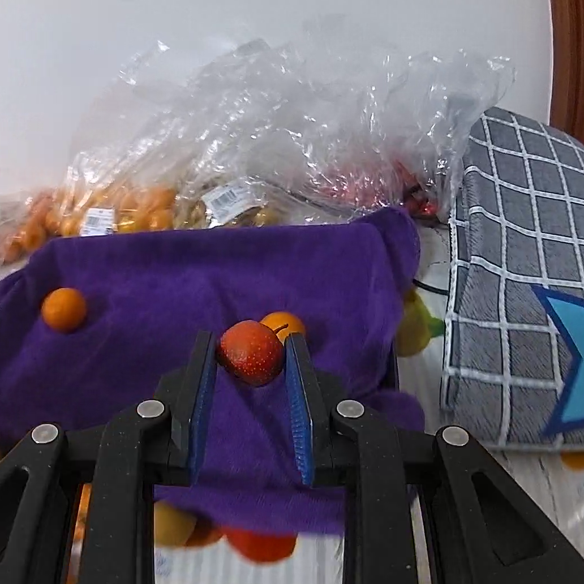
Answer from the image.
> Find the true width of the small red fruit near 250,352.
About 0.023 meters
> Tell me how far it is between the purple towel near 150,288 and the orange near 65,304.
About 0.078 meters
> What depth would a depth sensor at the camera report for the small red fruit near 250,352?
About 0.108 meters
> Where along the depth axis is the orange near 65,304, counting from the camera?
About 0.265 meters
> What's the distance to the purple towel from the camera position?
About 0.301 meters
